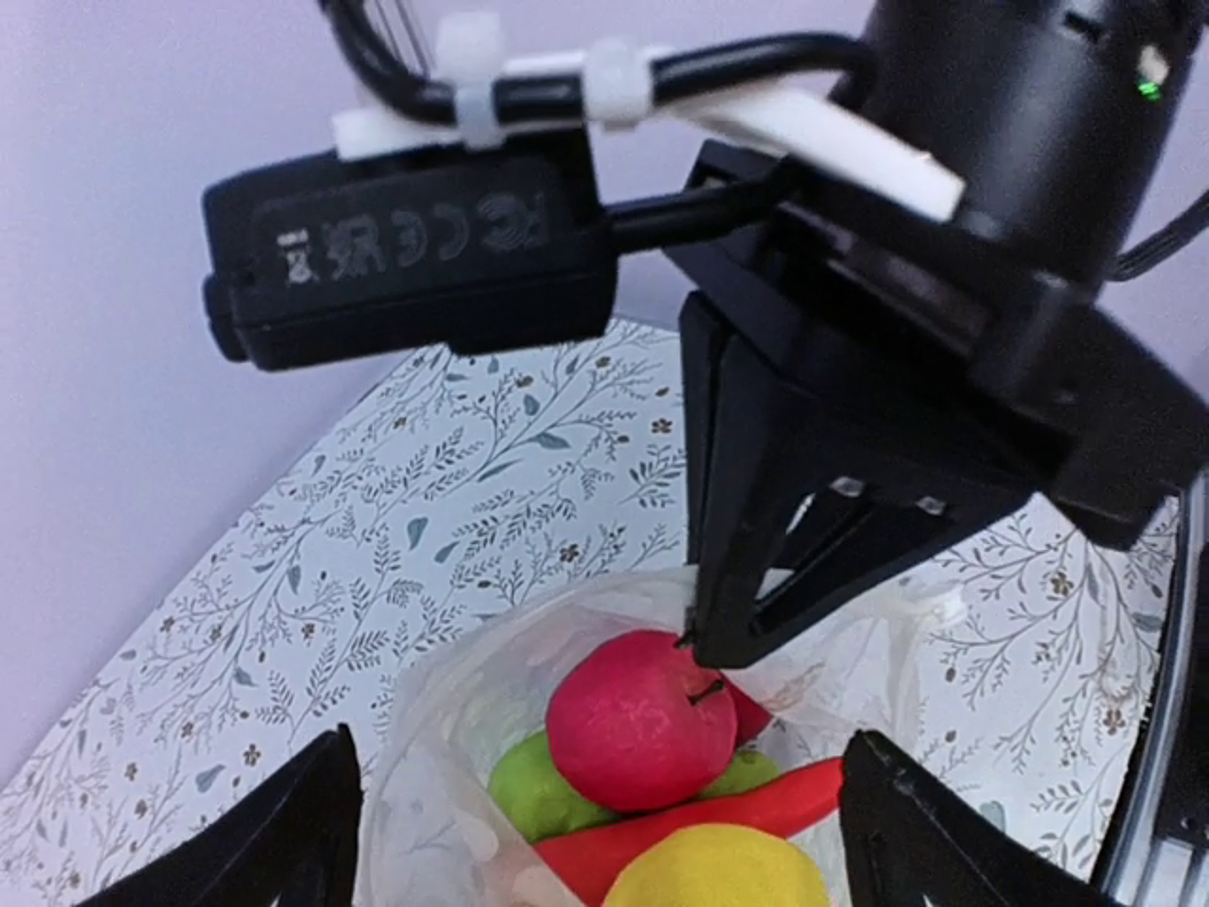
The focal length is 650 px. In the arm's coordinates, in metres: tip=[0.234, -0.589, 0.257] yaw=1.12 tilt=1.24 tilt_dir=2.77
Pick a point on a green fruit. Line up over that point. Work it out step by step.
Green fruit: pixel (529, 794)
Spot straight below the gripper: (683, 857)
Error right in the image: about -0.075 m
Error up in the image: about 0.043 m
Image right, in the arm's axes = (cos(yaw), sin(yaw)) = (cos(1.12), sin(1.12)) = (0.436, 0.900)
Image up, in the arm's axes = (-sin(yaw), cos(yaw)) = (-0.900, 0.436)
Move = error right * image right + error up * image up = -0.075 * (0.436, 0.900) + 0.043 * (-0.900, 0.436) = (-0.071, -0.049) m
Goal = tip + move = (0.234, -0.589) + (-0.071, -0.049) = (0.163, -0.638) m
Distance to move = sqrt((-0.071)^2 + (-0.049)^2) = 0.086 m
Already lined up (within 0.02 m)? 0.086 >= 0.02, so no
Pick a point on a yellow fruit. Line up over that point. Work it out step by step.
Yellow fruit: pixel (728, 872)
Spot straight below the gripper: (683, 857)
Error right in the image: about 0.013 m
Error up in the image: about -0.006 m
Image right, in the arm's axes = (cos(yaw), sin(yaw)) = (cos(1.12), sin(1.12)) = (0.436, 0.900)
Image up, in the arm's axes = (-sin(yaw), cos(yaw)) = (-0.900, 0.436)
Move = error right * image right + error up * image up = 0.013 * (0.436, 0.900) + (-0.006) * (-0.900, 0.436) = (0.011, 0.009) m
Goal = tip + move = (0.234, -0.589) + (0.011, 0.009) = (0.245, -0.580) m
Distance to move = sqrt(0.011^2 + 0.009^2) = 0.014 m
Already lined up (within 0.02 m)? 0.014 < 0.02, so yes
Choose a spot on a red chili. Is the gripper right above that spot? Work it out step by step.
Red chili: pixel (594, 856)
Spot straight below the gripper: (683, 857)
Error right in the image: about -0.040 m
Error up in the image: about 0.009 m
Image right, in the arm's axes = (cos(yaw), sin(yaw)) = (cos(1.12), sin(1.12)) = (0.436, 0.900)
Image up, in the arm's axes = (-sin(yaw), cos(yaw)) = (-0.900, 0.436)
Move = error right * image right + error up * image up = -0.040 * (0.436, 0.900) + 0.009 * (-0.900, 0.436) = (-0.026, -0.032) m
Goal = tip + move = (0.234, -0.589) + (-0.026, -0.032) = (0.208, -0.621) m
Distance to move = sqrt((-0.026)^2 + (-0.032)^2) = 0.041 m
Lined up (within 0.02 m)? 0.041 >= 0.02, so no
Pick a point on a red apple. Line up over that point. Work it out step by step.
Red apple: pixel (639, 717)
Spot straight below the gripper: (683, 857)
Error right in the image: about -0.014 m
Error up in the image: about 0.055 m
Image right, in the arm's axes = (cos(yaw), sin(yaw)) = (cos(1.12), sin(1.12)) = (0.436, 0.900)
Image up, in the arm's axes = (-sin(yaw), cos(yaw)) = (-0.900, 0.436)
Move = error right * image right + error up * image up = -0.014 * (0.436, 0.900) + 0.055 * (-0.900, 0.436) = (-0.056, 0.011) m
Goal = tip + move = (0.234, -0.589) + (-0.056, 0.011) = (0.178, -0.578) m
Distance to move = sqrt((-0.056)^2 + 0.011^2) = 0.057 m
Already lined up (within 0.02 m)? 0.057 >= 0.02, so no
